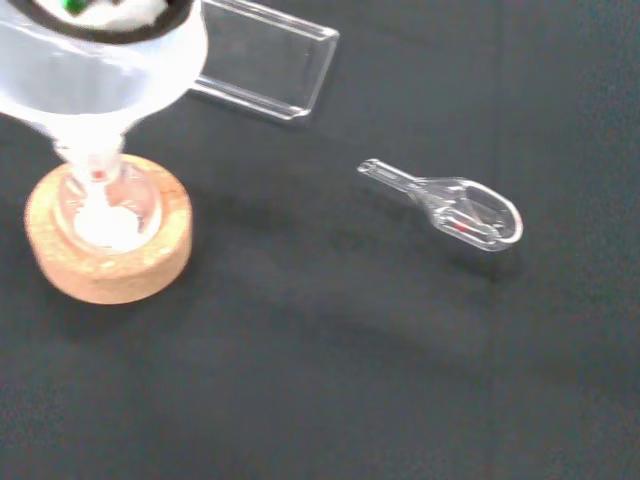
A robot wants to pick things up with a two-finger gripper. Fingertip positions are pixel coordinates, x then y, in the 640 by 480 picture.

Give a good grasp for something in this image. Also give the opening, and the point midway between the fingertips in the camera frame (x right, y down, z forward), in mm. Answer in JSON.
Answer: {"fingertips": [[410, 217], [426, 178]], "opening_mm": 37, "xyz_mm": [62, -28, 394]}

